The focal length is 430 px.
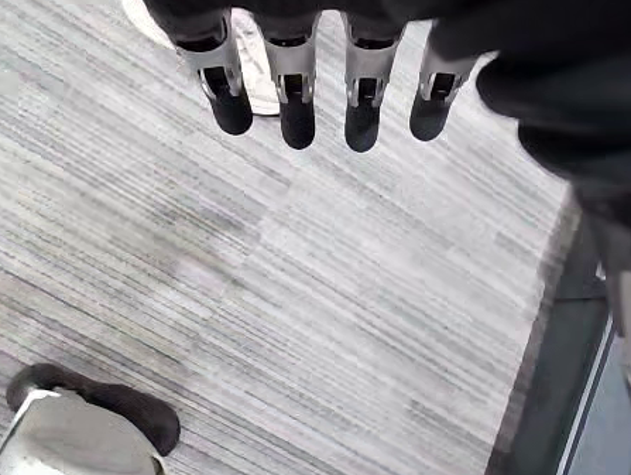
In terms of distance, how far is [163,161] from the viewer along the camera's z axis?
0.595 metres

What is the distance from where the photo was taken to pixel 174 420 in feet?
1.729

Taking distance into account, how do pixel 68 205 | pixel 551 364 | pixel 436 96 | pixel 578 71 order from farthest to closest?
pixel 551 364
pixel 68 205
pixel 436 96
pixel 578 71

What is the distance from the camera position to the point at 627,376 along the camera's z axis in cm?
9.2

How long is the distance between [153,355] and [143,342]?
20 millimetres

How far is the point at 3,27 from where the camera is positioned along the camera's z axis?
584mm

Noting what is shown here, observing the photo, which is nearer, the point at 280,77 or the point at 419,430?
the point at 280,77

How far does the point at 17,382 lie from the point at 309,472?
0.358m

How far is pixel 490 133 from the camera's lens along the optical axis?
0.737 meters

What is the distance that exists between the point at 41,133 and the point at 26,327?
23.9cm

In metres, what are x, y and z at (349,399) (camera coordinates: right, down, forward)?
(0.048, 0.223, 0.587)

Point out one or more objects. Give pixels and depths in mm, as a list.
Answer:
- floor (307,300): 602 mm

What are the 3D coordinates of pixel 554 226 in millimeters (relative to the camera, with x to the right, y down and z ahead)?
(422, -19, 730)

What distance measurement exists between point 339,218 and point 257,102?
0.207 meters

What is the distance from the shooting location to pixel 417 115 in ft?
0.526

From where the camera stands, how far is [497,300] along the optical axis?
670mm

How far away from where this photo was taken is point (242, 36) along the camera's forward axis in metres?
0.648

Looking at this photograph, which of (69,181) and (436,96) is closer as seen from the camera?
(436,96)
